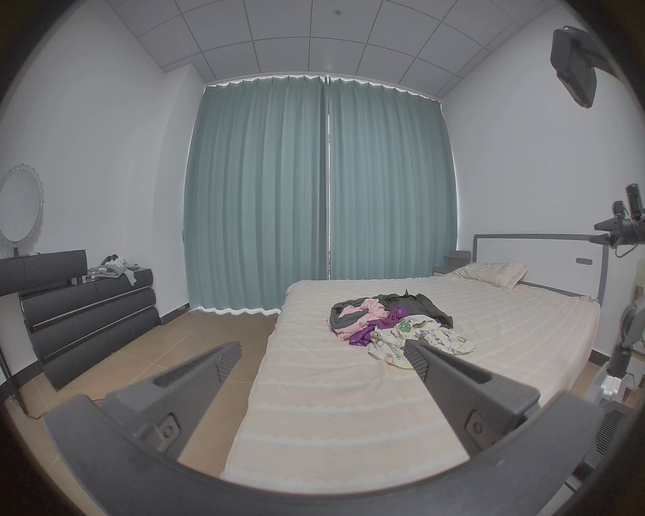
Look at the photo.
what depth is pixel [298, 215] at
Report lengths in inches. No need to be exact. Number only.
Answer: 68
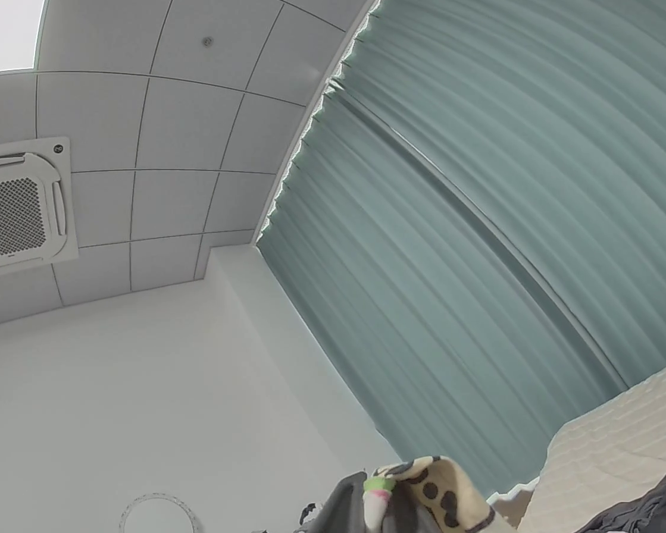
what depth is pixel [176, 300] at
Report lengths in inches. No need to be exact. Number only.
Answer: 105
